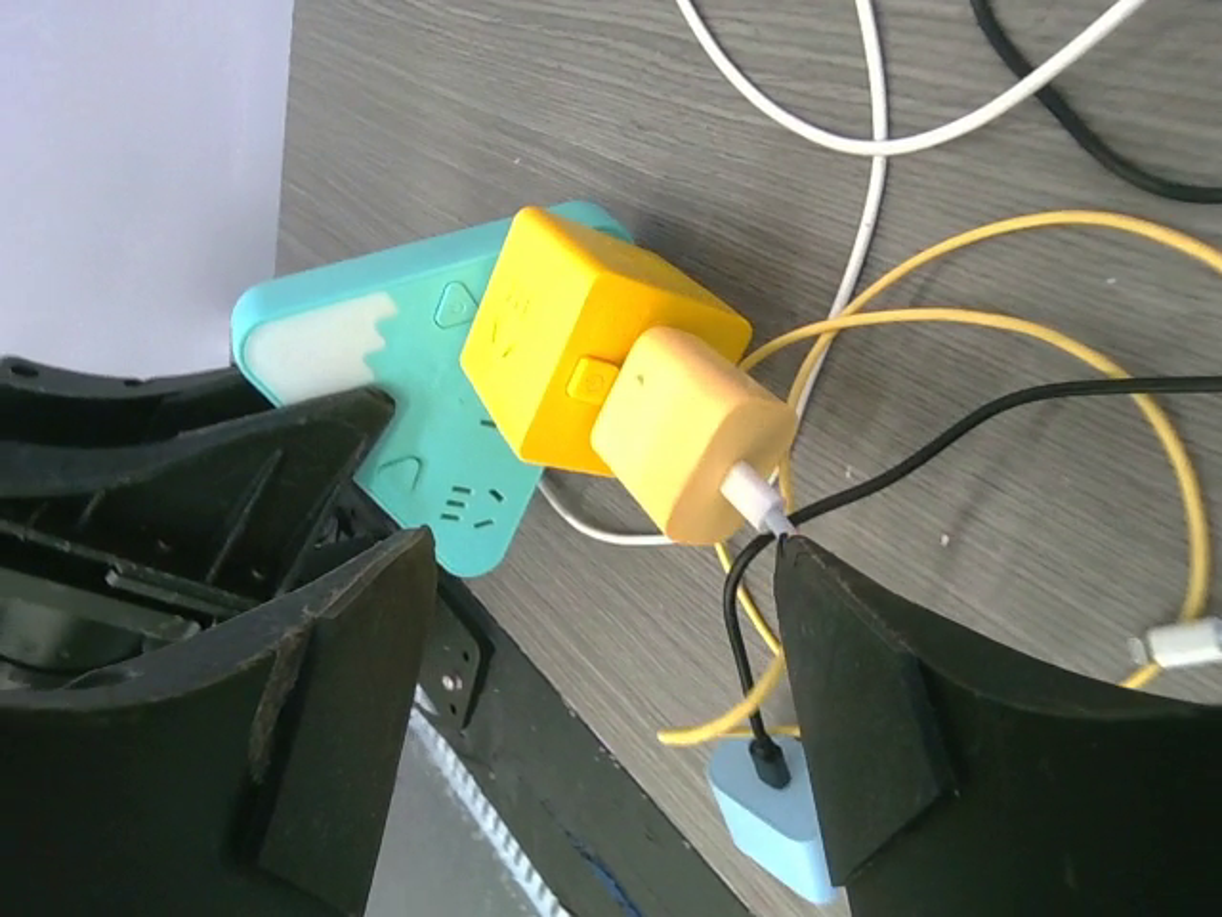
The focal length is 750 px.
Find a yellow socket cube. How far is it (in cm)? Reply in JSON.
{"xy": [575, 295], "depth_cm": 19.3}
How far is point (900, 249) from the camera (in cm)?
21.0
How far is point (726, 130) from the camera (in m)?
0.247
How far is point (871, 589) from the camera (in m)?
0.108
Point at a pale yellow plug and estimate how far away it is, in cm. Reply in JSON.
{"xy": [684, 415], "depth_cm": 18.0}
